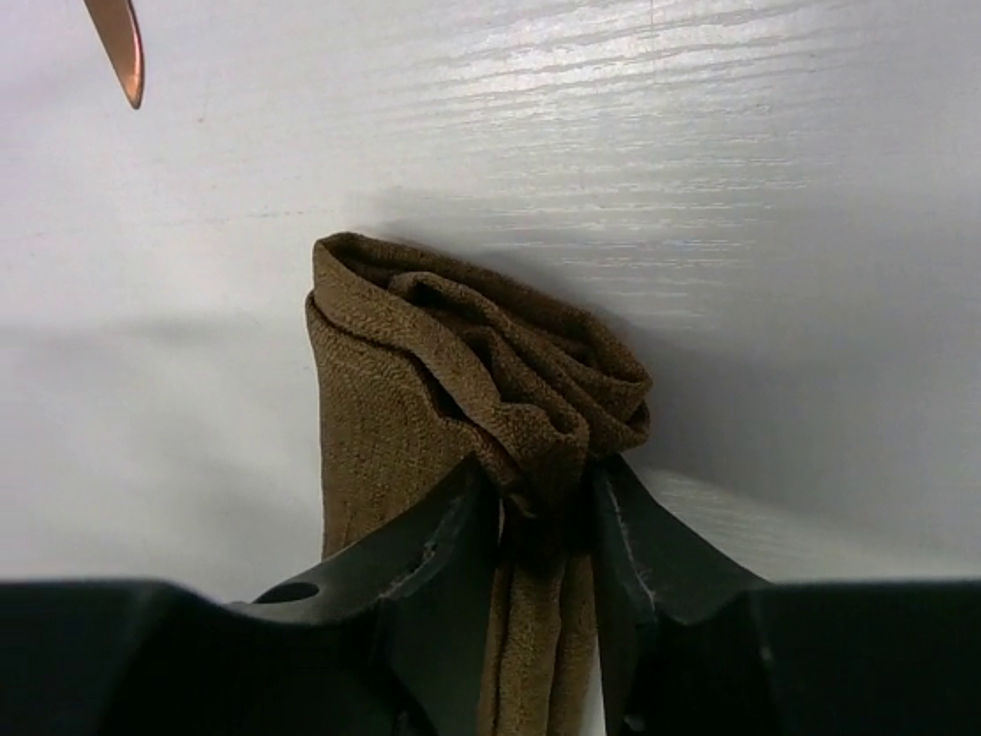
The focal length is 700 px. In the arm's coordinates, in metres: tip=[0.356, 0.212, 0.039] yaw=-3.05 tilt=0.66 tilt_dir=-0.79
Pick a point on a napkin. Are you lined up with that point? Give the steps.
Napkin: at (468, 364)
Spot straight below the gripper: (543, 458)
Offset right in the image ≈ -0.011 m
Offset up in the image ≈ 0.023 m
Image right, in the arm's axes = (cos(yaw), sin(yaw)) = (cos(-3.05), sin(-3.05)) = (-0.996, -0.091)
Image up, in the arm's axes = (-sin(yaw), cos(yaw)) = (0.091, -0.996)
Move = offset right * image right + offset up * image up = -0.011 * (-0.996, -0.091) + 0.023 * (0.091, -0.996) = (0.013, -0.022) m
Target = tip + move = (0.356, 0.212) + (0.013, -0.022) = (0.369, 0.190) m
Distance to move = sqrt(0.013^2 + (-0.022)^2) = 0.026 m
Lined up (within 0.02 m)? 0.026 >= 0.02, so no
